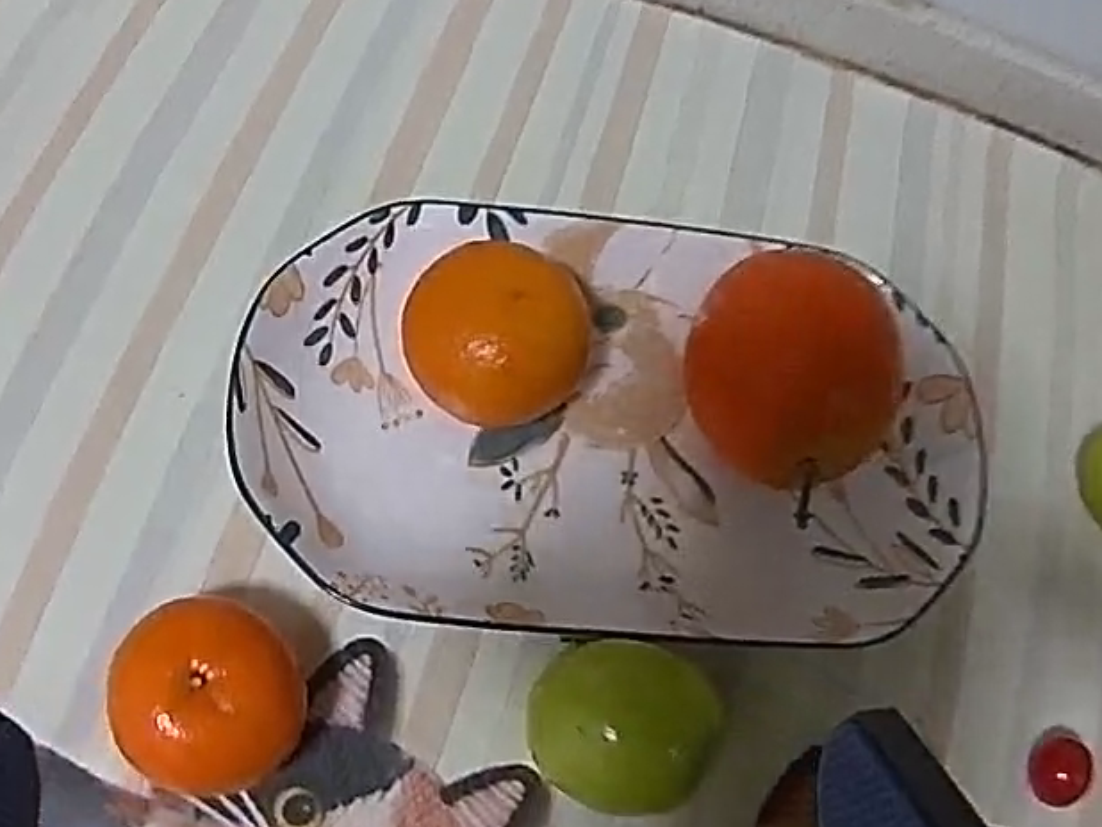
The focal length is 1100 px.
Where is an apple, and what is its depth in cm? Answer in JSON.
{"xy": [617, 720], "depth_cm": 30.9}
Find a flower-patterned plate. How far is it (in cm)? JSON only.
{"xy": [598, 521], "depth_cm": 37.6}
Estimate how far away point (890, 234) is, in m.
0.440
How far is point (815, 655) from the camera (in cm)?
36.7
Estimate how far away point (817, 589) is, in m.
0.364
